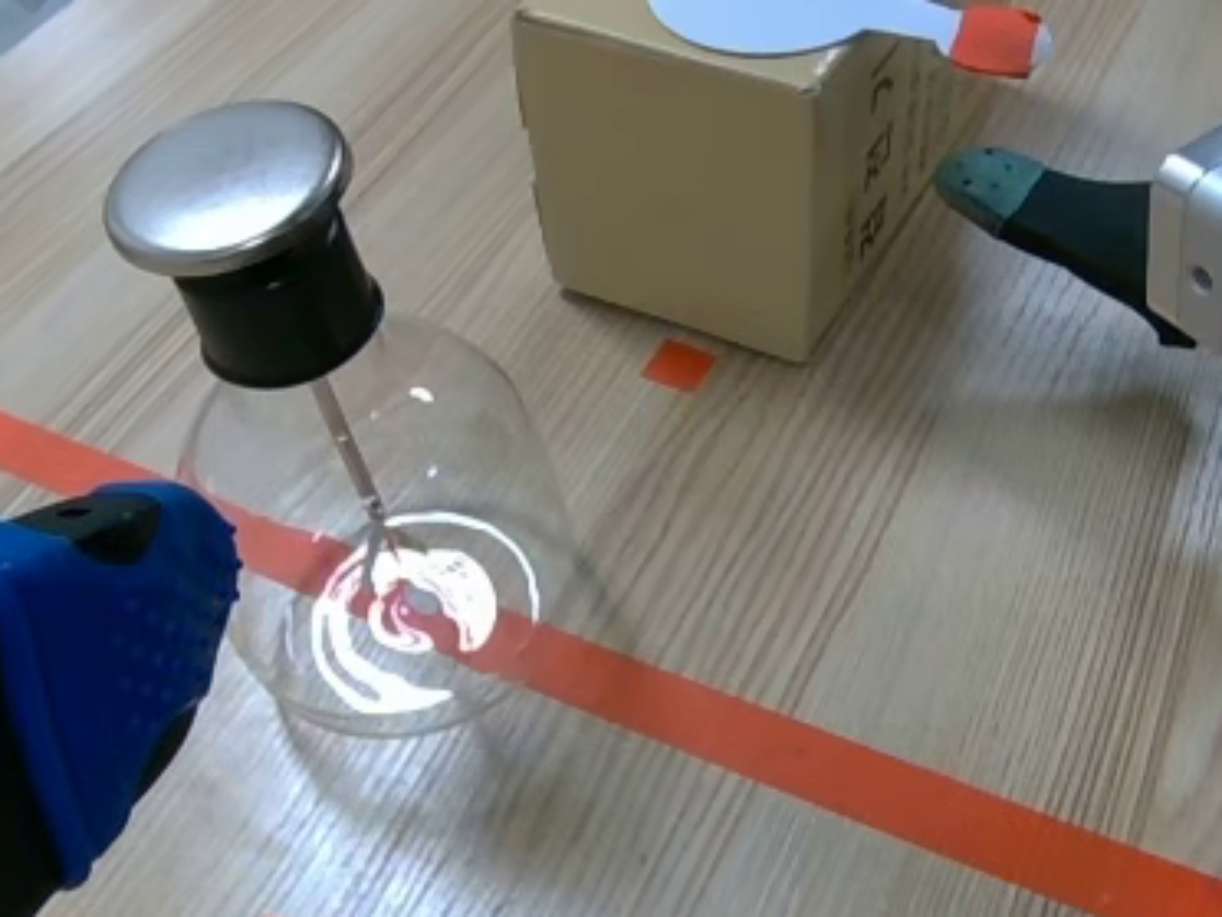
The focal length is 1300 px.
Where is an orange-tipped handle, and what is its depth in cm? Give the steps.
Position in the image: (1003, 41)
Opposite edges: (957, 42), (1049, 42)
Apparent size = 1049 - 957 = 92 px
Actual size ≈ 2.4 cm
Distance from the camera = focal length · actual size / apparent size = 1300 · 2.4 / 92 = 33.9 cm
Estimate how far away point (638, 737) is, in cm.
33.8
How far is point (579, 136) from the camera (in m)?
0.40
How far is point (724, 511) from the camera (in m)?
0.38
